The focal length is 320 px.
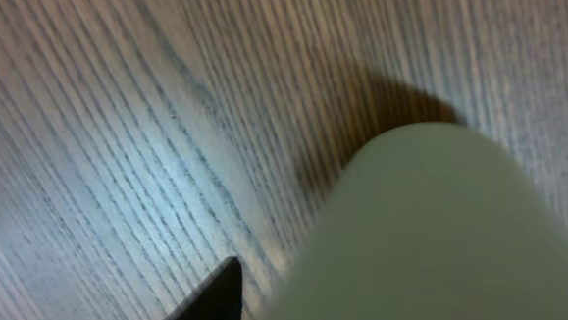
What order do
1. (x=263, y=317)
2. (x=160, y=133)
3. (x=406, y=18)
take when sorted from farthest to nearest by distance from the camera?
(x=263, y=317) > (x=160, y=133) > (x=406, y=18)

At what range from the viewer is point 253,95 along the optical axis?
0.377 ft

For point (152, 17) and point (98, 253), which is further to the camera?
point (98, 253)

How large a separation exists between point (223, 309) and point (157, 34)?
3.67 inches

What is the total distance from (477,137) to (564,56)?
0.037 meters

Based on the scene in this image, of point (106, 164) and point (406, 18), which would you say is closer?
point (406, 18)

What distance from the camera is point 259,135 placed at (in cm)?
11.9

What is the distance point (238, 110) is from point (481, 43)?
0.281ft

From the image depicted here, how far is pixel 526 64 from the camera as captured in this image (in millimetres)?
102

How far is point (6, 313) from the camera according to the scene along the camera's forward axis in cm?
15.8

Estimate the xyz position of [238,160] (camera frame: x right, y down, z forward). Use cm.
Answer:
(-1.7, 0.0, 12.3)

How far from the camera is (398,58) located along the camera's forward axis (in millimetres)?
106

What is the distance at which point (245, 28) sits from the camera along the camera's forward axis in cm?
10.8

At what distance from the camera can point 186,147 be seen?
0.404 feet

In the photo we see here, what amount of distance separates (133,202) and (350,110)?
9.4 centimetres

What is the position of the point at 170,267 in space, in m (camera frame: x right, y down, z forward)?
(-0.050, 0.047, 0.141)

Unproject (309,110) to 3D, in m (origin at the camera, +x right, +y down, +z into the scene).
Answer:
(0.009, -0.018, 0.114)

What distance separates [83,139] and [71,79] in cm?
2.3

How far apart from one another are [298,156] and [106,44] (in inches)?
3.13

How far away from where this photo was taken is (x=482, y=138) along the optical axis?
0.356 ft

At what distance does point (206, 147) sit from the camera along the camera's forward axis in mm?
122

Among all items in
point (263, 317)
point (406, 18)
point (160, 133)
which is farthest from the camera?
point (263, 317)

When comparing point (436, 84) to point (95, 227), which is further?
point (95, 227)
